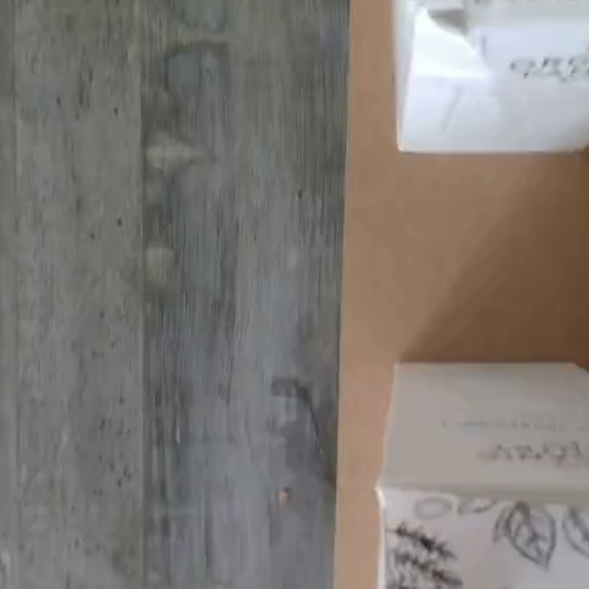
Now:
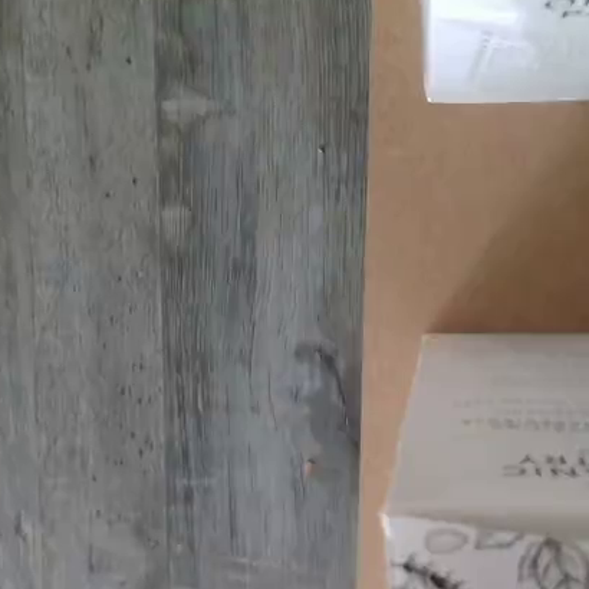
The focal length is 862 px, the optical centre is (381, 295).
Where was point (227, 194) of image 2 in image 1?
[208, 235]
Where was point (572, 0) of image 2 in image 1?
[532, 63]
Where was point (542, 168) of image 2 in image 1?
[504, 211]
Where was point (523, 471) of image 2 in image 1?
[496, 456]
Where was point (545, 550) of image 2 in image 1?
[516, 514]
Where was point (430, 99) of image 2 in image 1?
[401, 149]
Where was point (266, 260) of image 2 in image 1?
[244, 298]
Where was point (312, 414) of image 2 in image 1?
[287, 445]
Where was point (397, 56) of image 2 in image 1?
[371, 109]
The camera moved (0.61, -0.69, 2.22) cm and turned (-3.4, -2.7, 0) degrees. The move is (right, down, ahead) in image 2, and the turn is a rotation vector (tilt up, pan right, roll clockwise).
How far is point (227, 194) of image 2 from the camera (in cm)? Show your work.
In image 1: (208, 235)
Lens distortion: small
Corrected for the turn = (208, 235) rotated by (3.4, 2.7, 0) degrees = (249, 184)
Shift in x = 249 − 227 = 22 px
Pixels from centre = 249 − 381 = -132 px
Depth = (focal length × move right − pixels from centre × move ahead) ÷ shift = (862 × 0.61 − (-132) × 2.22) ÷ 22 = (525.82 − (-293.04)) ÷ 22 = 818.86 ÷ 22 = 37.2 cm
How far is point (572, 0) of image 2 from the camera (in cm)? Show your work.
In image 1: (532, 63)
Lens distortion: small
Corrected for the turn = (532, 63) rotated by (3.4, 2.7, 0) degrees = (577, 5)
Shift in x = 577 − 572 = 5 px, too small to triangulate
Estimated depth ≈ 12.6 cm
